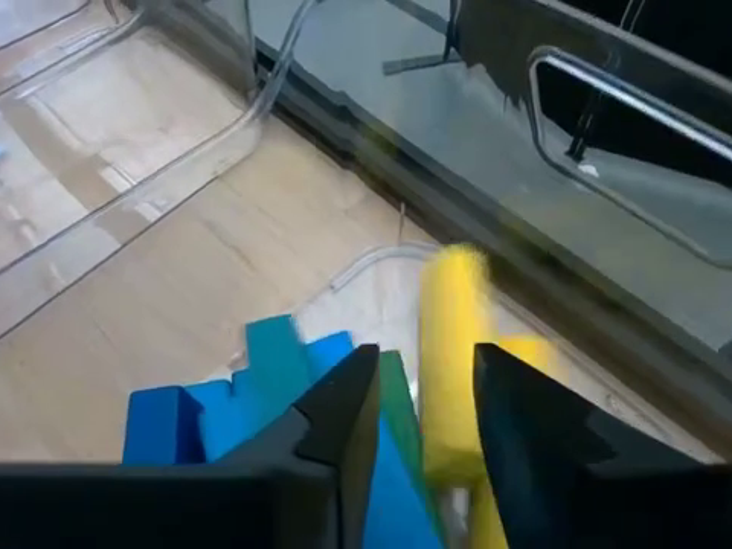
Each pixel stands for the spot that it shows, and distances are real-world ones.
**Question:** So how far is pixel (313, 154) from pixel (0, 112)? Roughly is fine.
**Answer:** 17cm

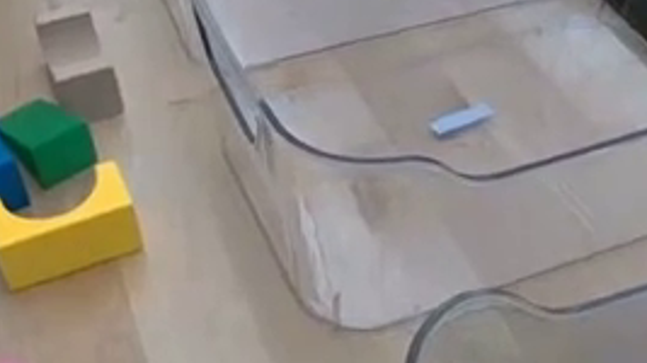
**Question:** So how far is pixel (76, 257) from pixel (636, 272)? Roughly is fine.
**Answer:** 23cm

